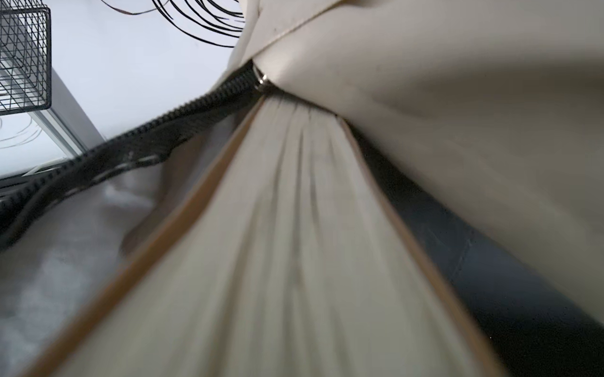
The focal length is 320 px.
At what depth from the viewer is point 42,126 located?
0.566m

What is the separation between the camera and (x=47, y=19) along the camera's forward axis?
0.389 m

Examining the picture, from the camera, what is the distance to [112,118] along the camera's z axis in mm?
689

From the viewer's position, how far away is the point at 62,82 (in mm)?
562

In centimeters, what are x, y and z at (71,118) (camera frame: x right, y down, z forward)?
(-46.2, -13.3, 62.9)

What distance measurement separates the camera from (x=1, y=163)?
0.673 m

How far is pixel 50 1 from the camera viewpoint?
0.438 meters

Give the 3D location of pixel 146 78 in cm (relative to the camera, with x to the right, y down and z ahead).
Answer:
(-31.0, -20.7, 62.0)

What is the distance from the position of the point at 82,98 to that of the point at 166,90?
15.4 cm

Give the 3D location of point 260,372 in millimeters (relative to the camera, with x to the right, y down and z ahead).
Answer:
(-7, 27, 53)

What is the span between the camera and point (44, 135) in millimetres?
651

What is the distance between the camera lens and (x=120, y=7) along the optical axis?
0.482m

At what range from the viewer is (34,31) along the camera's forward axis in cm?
41.3

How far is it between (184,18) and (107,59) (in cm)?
15.8
